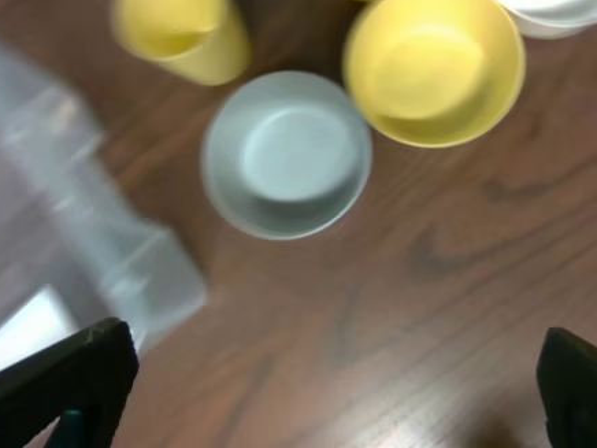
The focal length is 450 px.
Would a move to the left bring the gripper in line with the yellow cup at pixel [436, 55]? Nope
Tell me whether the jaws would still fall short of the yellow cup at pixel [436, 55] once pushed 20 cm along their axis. Yep
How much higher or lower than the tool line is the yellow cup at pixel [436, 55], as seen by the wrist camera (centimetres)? 3.0 cm up
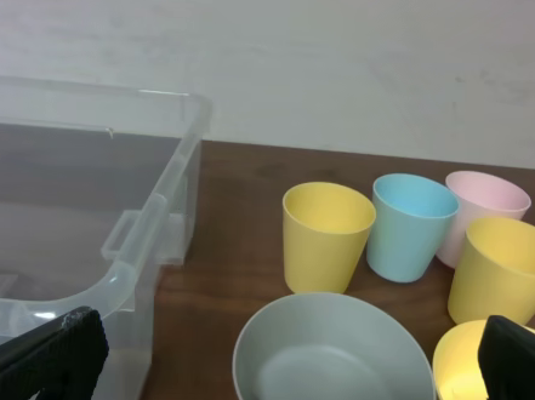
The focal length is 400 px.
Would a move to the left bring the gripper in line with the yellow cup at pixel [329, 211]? Nope
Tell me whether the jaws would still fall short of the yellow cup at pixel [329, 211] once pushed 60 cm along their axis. Nope
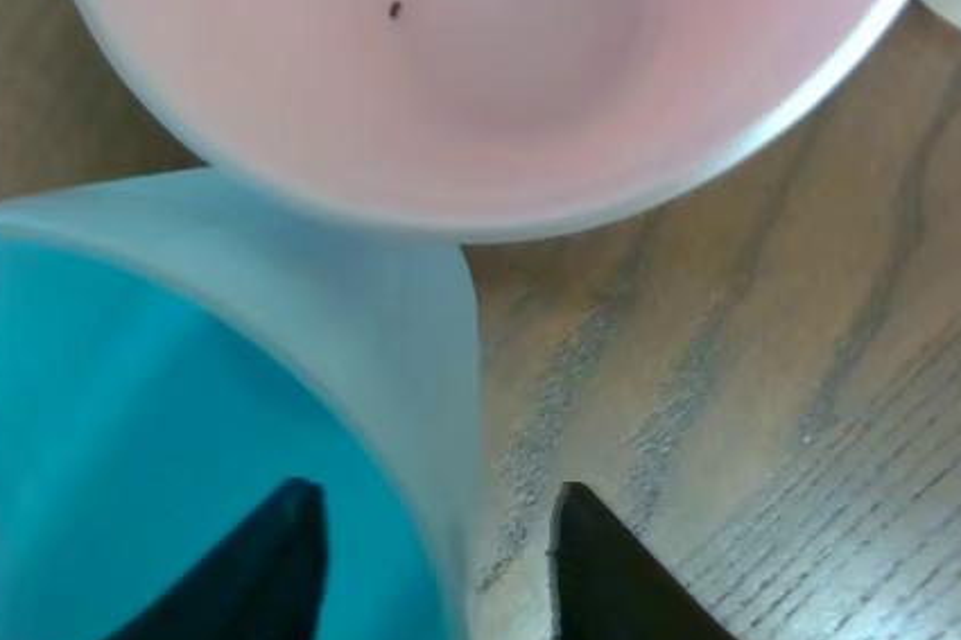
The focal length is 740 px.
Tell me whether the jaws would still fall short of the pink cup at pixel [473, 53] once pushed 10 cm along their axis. Nope
